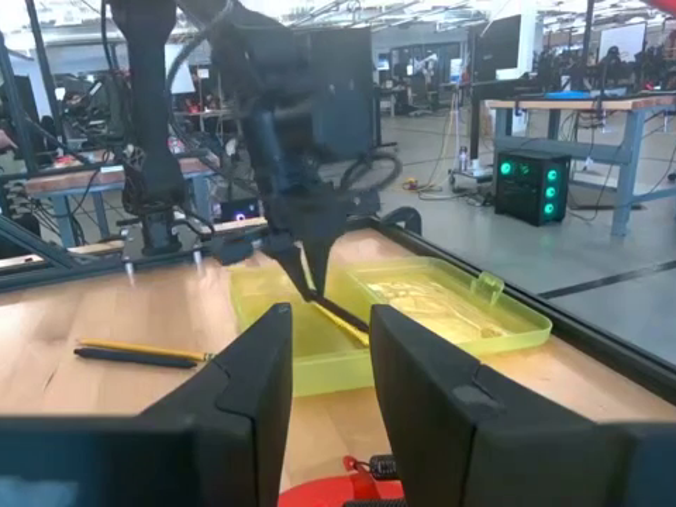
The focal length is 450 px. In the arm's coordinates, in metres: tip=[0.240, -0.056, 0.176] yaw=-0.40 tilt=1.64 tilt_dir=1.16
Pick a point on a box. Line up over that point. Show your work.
Box: at (326, 372)
Spot straight below the gripper: below the picture
Error right in the picture ~ 0.005 m
Error up in the picture ~ 0.222 m
Picture right, in the arm's axes = (cos(yaw), sin(yaw)) = (cos(-0.40), sin(-0.40)) = (0.921, -0.389)
Picture up, in the arm's axes = (-sin(yaw), cos(yaw)) = (0.389, 0.921)
Move = error right * picture right + error up * picture up = 0.005 * (0.921, -0.389) + 0.222 * (0.389, 0.921) = (0.091, 0.203) m
New position = tip + move = (0.240, -0.056) + (0.091, 0.203) = (0.331, 0.147) m
Distance to move = sqrt(0.091**2 + 0.203**2) = 0.222 m
Lined up to begin with (within 0.02 m)? 0.222 >= 0.02, so no
